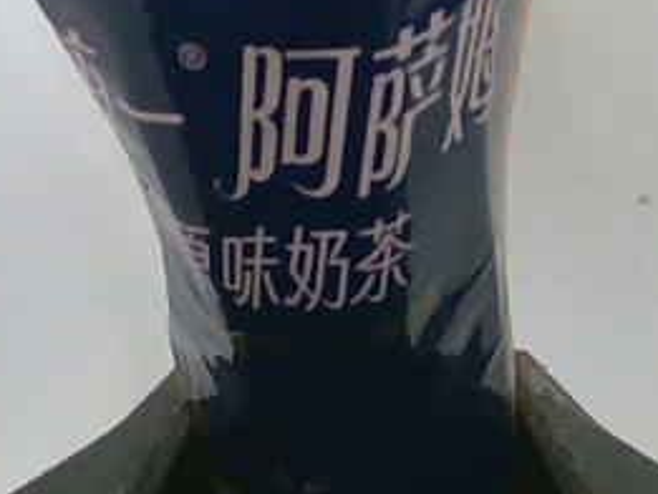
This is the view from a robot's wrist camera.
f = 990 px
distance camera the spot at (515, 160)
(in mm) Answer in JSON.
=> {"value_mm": 370}
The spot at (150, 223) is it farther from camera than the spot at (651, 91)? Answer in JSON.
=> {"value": true}
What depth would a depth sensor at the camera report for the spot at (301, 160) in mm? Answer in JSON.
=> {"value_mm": 83}
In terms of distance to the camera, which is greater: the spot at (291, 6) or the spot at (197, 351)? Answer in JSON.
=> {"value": "spot at (197, 351)"}
